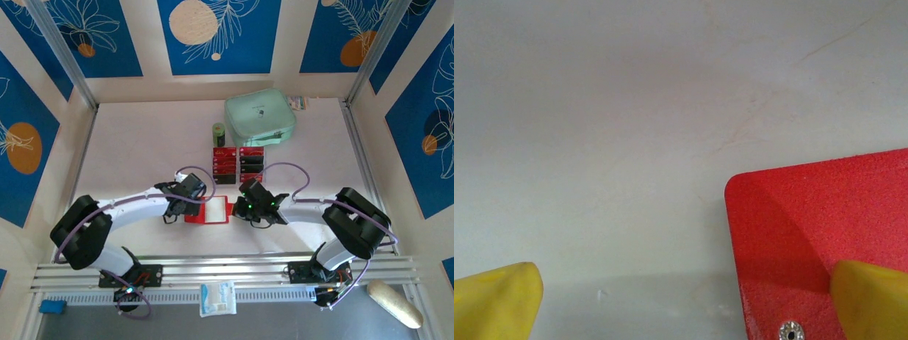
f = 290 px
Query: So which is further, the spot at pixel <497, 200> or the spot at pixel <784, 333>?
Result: spot at pixel <497, 200>
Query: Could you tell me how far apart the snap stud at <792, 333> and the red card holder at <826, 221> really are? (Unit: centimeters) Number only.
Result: 3.9
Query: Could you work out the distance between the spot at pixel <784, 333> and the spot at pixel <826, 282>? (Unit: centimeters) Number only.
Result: 2.2
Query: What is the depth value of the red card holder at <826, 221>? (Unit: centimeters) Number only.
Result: 9.6
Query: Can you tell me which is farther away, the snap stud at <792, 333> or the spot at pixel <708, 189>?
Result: spot at pixel <708, 189>
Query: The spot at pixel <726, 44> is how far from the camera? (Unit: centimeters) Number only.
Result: 11.2
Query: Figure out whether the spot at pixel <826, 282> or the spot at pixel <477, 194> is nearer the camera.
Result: spot at pixel <826, 282>
